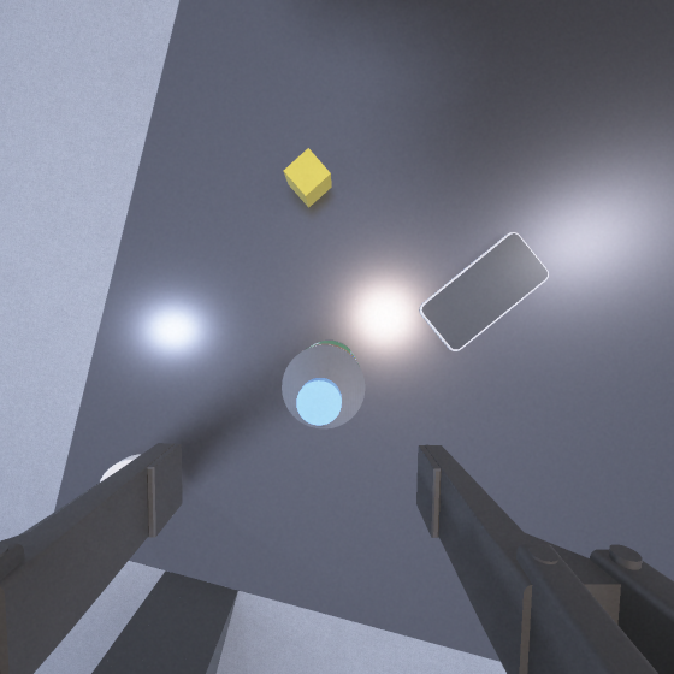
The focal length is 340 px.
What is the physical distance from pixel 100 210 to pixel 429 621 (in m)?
1.293

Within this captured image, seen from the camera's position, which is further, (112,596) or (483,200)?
(112,596)

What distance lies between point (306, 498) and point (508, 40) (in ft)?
1.960

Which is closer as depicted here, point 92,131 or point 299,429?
point 299,429

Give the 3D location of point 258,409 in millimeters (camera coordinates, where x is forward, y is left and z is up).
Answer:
(415, 96, -89)

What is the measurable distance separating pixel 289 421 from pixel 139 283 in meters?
0.248

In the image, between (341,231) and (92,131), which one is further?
(92,131)

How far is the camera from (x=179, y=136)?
1.332 ft

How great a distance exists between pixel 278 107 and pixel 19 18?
4.278 feet

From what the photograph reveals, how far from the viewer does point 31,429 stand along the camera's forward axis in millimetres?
1075

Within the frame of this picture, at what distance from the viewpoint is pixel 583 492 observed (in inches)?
16.27

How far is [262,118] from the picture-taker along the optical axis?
15.92 inches

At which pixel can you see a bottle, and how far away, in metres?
(321, 391), 0.225 metres

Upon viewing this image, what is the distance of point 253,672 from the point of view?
1.090m

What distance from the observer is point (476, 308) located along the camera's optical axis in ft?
1.312

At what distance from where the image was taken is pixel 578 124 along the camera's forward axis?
0.400m

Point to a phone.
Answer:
[484,291]

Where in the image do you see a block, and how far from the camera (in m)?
(308, 177), 0.369 m

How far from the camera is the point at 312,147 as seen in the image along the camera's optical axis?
0.405 meters

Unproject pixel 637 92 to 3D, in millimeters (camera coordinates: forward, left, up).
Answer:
(398, -352, 287)
